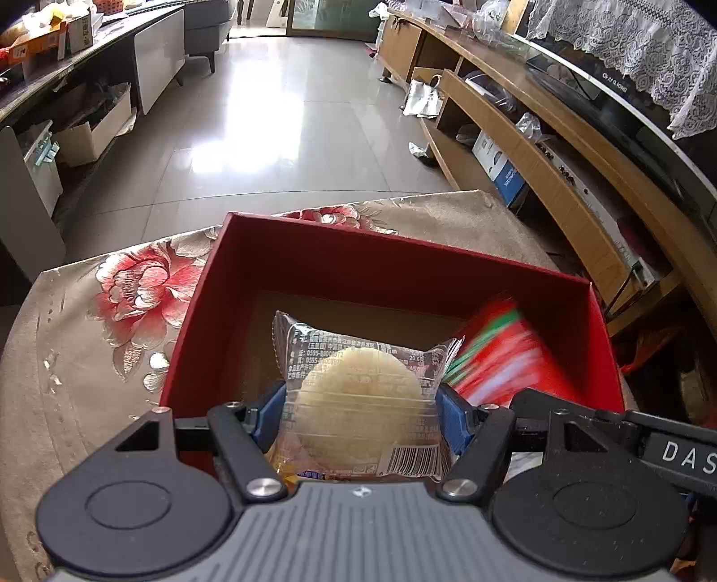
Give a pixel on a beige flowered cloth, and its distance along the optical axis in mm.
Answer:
(112, 313), 208 mm

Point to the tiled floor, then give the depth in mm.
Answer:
(269, 112), 961 mm

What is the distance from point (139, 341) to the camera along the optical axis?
204 millimetres

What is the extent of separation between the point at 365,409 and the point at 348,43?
2470 mm

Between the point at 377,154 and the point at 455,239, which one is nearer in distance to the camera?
the point at 455,239

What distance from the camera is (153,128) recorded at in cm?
81.6

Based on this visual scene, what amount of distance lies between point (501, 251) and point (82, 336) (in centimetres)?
39.3

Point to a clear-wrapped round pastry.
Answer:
(361, 394)

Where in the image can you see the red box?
[395, 264]

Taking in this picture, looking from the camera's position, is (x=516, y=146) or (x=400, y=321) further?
(x=516, y=146)

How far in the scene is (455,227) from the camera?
1.060ft

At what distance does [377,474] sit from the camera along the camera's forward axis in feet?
0.399

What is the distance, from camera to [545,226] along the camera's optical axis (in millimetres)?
619

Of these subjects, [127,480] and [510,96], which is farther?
[510,96]

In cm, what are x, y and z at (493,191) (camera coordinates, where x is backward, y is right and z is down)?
(-66.9, 29.4, -26.7)

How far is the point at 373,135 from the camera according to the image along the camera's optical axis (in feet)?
3.166

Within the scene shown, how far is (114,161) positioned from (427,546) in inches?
42.63

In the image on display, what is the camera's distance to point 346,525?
50 mm

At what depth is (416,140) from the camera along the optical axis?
99.0 centimetres

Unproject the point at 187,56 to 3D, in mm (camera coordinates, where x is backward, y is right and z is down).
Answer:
(-1203, -928, -1359)
